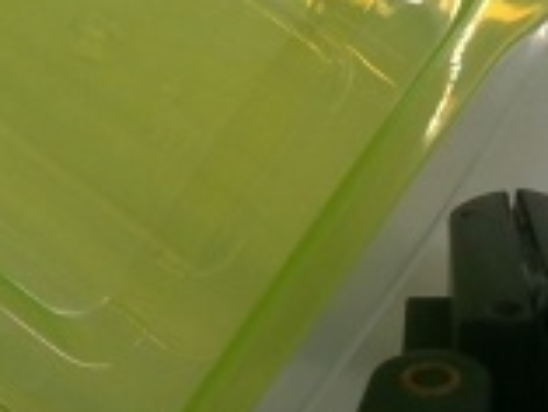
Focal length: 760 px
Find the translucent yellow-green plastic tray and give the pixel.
(57, 109)

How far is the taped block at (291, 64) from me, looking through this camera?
Can't see any taped block.

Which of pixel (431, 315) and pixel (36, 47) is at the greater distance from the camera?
Pixel (36, 47).

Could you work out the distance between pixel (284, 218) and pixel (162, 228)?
0.027 meters.

